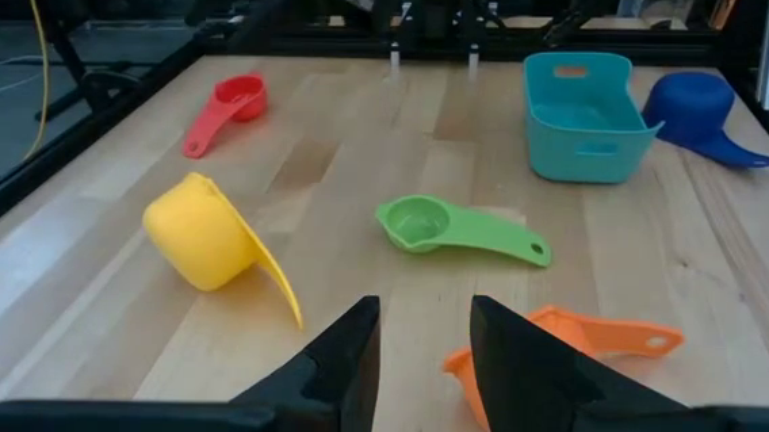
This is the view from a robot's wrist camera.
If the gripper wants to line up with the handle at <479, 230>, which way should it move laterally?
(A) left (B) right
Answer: B
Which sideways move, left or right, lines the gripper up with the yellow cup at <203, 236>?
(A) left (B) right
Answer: A
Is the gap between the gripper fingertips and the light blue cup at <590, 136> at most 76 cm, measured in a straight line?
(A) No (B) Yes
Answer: B
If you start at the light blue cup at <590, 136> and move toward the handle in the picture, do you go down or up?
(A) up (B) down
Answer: B
